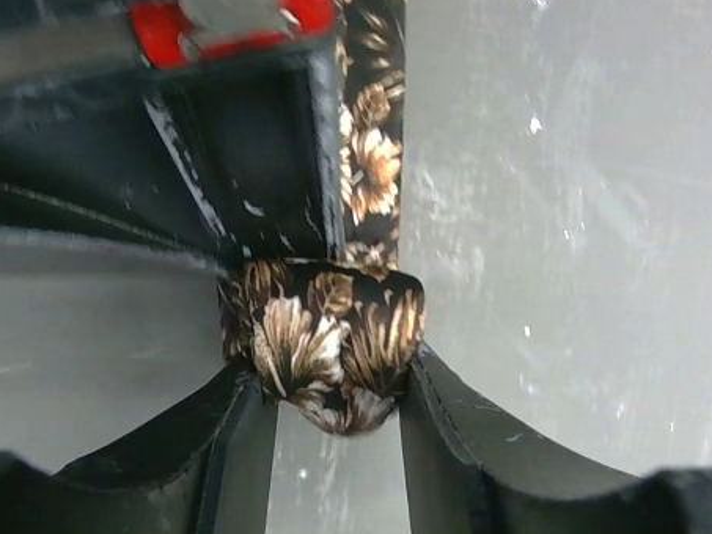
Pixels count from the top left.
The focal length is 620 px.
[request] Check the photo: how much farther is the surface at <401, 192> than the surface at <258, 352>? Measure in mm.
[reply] 33 millimetres
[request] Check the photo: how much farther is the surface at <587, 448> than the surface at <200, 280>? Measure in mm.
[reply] 26 millimetres
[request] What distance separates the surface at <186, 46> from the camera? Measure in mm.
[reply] 63 millimetres
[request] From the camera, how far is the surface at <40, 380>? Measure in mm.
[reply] 153 millimetres
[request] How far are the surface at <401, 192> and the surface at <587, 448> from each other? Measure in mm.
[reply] 93 millimetres
